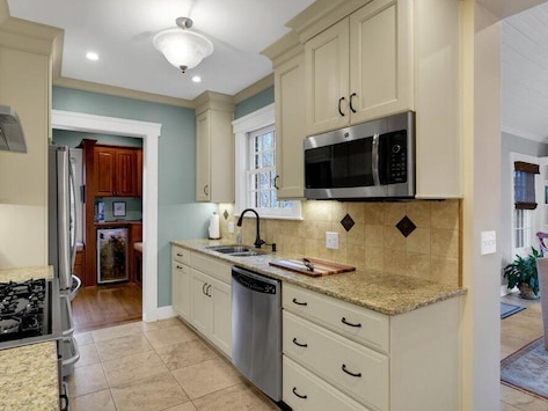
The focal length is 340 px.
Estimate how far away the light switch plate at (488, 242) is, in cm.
187.5
